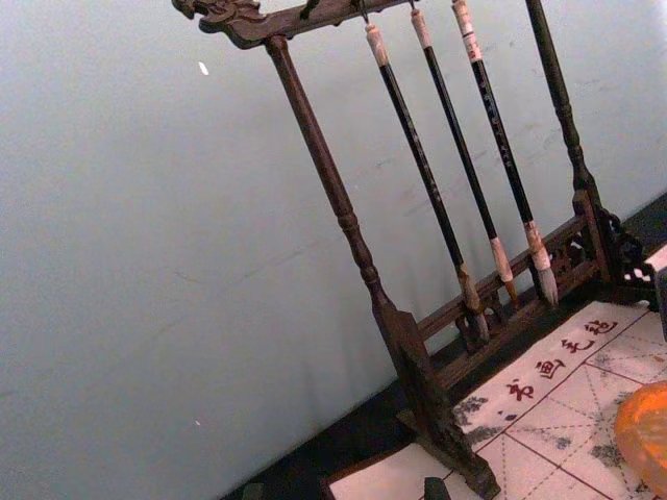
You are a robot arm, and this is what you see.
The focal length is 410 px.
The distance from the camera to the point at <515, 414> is 10 inches.
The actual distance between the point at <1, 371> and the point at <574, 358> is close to 16 inches.
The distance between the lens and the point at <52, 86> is 11 inches.
